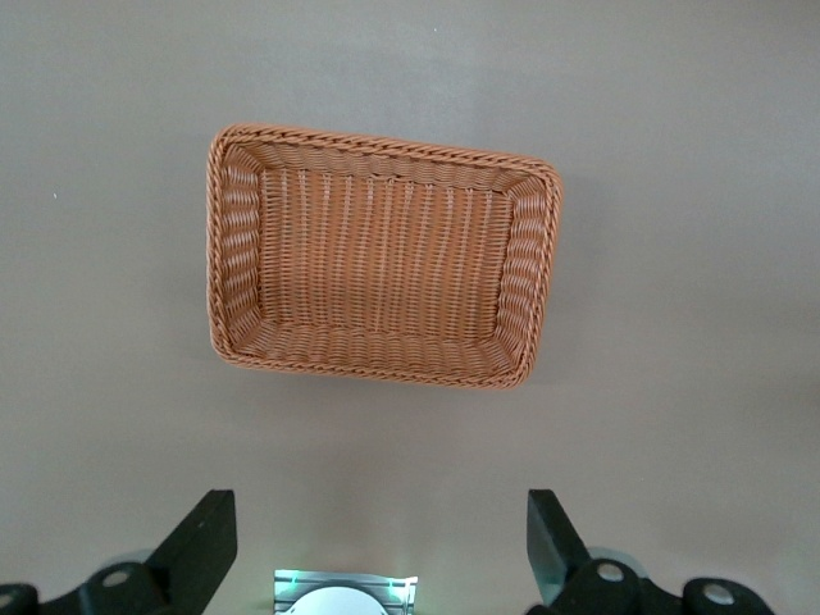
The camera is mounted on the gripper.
* **pre-approach gripper alignment for the brown basket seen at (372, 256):** left by 37 mm; up by 90 mm
* **the brown basket camera depth:** 554 mm
